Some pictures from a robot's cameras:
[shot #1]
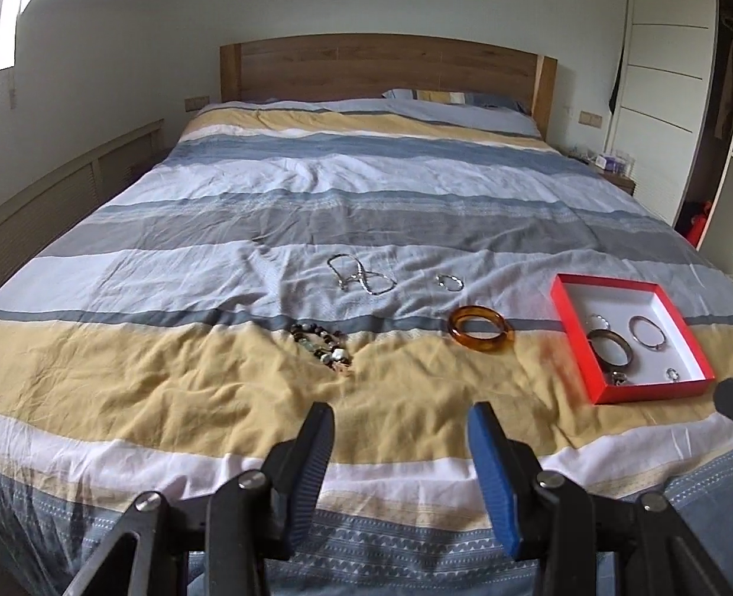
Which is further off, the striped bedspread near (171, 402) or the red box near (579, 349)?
the red box
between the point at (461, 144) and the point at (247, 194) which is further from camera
the point at (461, 144)
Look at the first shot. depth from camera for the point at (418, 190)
81.2 cm
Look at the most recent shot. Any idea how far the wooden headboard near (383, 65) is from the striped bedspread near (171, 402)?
188.3 cm
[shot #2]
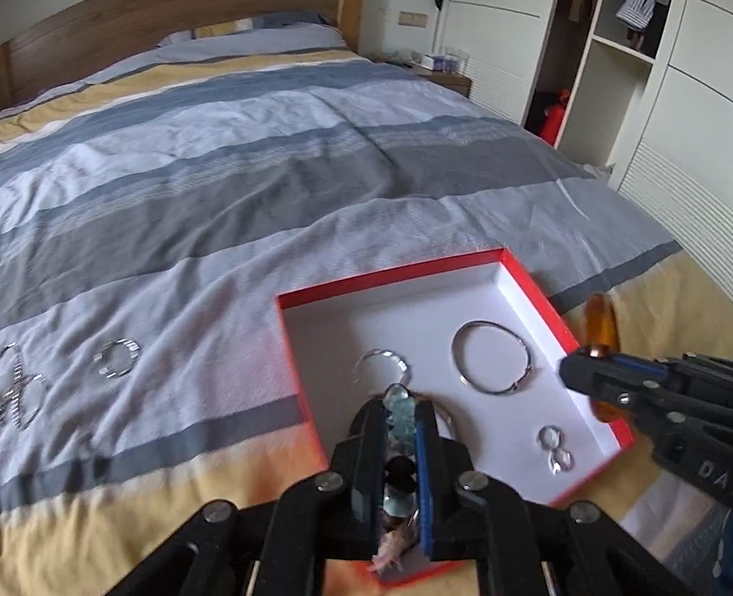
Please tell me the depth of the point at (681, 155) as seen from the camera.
75.2 cm
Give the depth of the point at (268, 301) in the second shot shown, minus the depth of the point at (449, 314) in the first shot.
-14.6 cm
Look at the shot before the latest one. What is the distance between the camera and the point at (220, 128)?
133.3 cm
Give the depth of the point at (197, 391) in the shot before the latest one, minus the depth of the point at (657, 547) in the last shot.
18.6 cm
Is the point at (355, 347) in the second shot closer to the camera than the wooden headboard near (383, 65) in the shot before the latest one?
yep
